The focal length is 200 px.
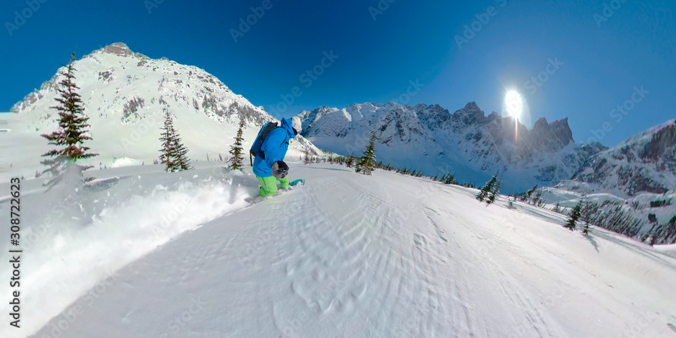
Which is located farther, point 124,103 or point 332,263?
point 124,103

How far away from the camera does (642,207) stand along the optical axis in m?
40.5

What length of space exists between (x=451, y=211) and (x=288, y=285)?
5061mm

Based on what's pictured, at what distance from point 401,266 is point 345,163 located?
77.8 feet

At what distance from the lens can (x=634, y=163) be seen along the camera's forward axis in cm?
7369

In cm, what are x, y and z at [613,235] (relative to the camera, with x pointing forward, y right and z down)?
(1048, 1435, 347)

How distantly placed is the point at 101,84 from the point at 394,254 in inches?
3458

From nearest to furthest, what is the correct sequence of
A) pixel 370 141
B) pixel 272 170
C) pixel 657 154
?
pixel 272 170
pixel 370 141
pixel 657 154

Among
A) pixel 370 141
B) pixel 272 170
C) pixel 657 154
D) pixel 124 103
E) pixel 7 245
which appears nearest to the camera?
pixel 7 245

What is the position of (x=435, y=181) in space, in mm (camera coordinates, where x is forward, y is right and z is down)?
(23109, 11144, 1437)

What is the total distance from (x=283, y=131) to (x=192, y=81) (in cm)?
9003

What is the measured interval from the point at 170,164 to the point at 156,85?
226 ft

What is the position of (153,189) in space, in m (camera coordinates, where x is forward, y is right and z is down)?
(3.35, -3.07, 0.34)

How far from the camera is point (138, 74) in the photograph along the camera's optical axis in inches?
2482

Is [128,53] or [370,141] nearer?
[370,141]

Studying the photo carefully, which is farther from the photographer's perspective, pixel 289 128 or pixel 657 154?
pixel 657 154

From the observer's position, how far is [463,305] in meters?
1.92

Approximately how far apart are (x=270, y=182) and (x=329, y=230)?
2335 mm

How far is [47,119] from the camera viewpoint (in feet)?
117

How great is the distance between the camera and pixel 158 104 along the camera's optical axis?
5409 centimetres

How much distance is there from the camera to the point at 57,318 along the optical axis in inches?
63.2

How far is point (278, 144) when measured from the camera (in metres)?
4.64

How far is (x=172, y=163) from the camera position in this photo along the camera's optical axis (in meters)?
12.1
